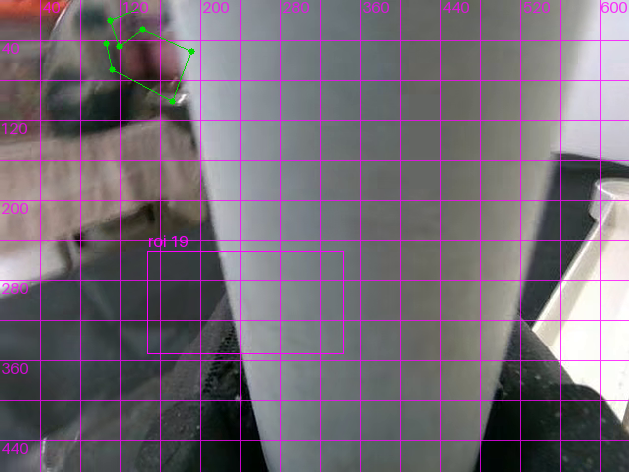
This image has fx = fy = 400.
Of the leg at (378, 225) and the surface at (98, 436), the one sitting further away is the surface at (98, 436).
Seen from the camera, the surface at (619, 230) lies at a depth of 39 centimeters.
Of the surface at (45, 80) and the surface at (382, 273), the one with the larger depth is the surface at (45, 80).
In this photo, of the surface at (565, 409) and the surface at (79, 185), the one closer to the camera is the surface at (565, 409).
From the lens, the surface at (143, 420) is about 27 centimeters away.
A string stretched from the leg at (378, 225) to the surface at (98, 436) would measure 29 centimeters.
